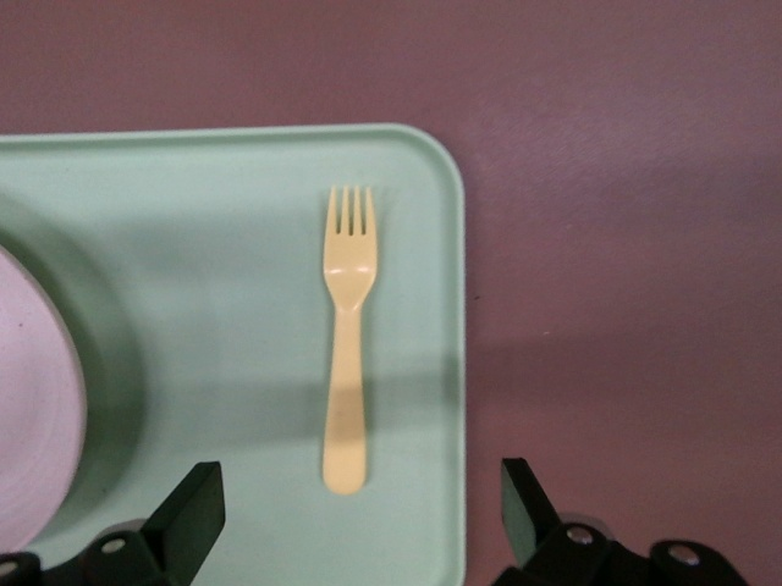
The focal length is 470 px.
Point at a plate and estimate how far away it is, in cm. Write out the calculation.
Pixel: (177, 241)
Edges: (81, 355), (463, 355)
Size in pixels = 463 - 81 = 382 px
Physical size ~ 18.9 cm
Distance from the camera = focal length * physical size / size in pixels = 470 * 18.9 / 382 = 23.3 cm
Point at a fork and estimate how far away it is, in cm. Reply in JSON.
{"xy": [351, 241], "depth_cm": 22.3}
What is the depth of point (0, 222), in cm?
21.9
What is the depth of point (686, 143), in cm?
22.7
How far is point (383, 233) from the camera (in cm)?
22.7
